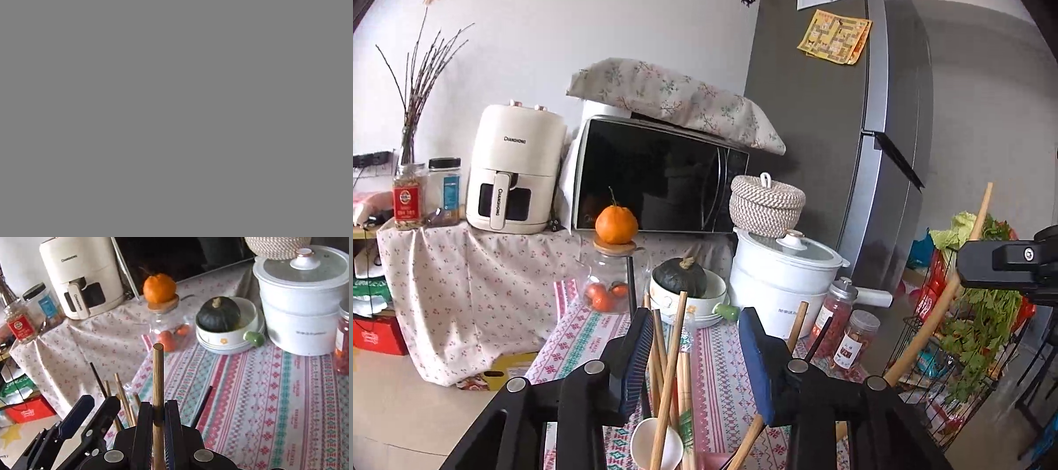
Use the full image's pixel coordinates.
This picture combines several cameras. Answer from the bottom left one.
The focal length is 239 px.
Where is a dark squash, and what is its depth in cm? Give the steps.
Location: (218, 315)
Edges: (196, 314), (240, 314)
Span in pixels = 240 - 196 = 44 px
True span: about 10.8 cm
Distance = focal length * true span / span in pixels = 239 * 10.8 / 44 = 58.7 cm
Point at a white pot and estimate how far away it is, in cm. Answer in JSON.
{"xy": [304, 305], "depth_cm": 38.2}
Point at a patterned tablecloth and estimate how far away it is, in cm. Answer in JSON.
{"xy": [272, 410], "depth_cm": 40.1}
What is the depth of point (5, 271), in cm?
91.3
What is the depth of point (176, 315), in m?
0.635
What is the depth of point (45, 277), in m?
0.958
